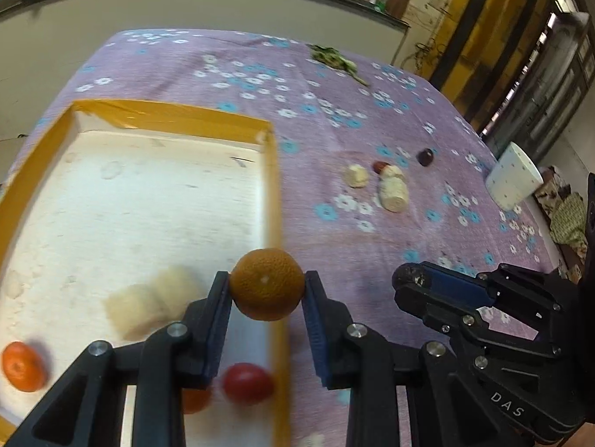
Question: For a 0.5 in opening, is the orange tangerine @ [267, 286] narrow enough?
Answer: Nope

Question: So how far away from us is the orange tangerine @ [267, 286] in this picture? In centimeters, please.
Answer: 10.3

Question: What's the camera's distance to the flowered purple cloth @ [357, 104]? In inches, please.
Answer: 16.7

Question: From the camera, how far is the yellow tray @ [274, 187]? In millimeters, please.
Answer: 220

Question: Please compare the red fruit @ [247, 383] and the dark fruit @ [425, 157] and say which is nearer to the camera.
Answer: red fruit

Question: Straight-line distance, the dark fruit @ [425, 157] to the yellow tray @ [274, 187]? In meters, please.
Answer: 0.275

